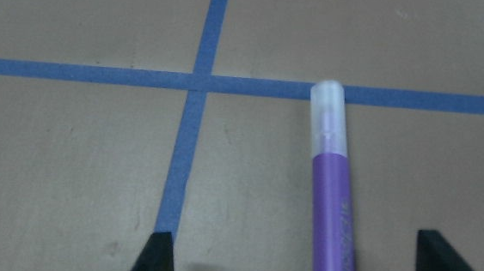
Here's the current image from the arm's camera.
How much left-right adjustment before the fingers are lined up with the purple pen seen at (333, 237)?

right 1.3 cm

